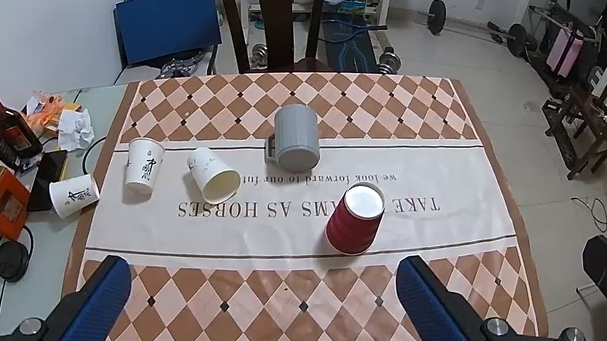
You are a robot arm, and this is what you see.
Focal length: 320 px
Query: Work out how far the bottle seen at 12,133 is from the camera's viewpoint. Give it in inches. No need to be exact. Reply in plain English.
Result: The bottle seen at 12,133 sits 23 in from the camera.
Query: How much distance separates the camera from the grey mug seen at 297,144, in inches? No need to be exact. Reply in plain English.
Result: In this image, the depth of the grey mug seen at 297,144 is roughly 22 in.
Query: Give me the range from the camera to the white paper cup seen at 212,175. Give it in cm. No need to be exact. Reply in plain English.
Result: In this image, the depth of the white paper cup seen at 212,175 is roughly 52 cm.
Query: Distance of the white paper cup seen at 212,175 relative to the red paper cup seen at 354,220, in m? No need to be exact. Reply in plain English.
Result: The real-world distance between the red paper cup seen at 354,220 and the white paper cup seen at 212,175 is approximately 0.24 m.
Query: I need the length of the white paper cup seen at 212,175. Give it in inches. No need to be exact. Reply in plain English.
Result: The maximum extent of the white paper cup seen at 212,175 is roughly 4 in.
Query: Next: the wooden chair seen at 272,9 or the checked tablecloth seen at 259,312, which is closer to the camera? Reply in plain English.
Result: Of the wooden chair seen at 272,9 and the checked tablecloth seen at 259,312, the one in front from the camera's view is the checked tablecloth.
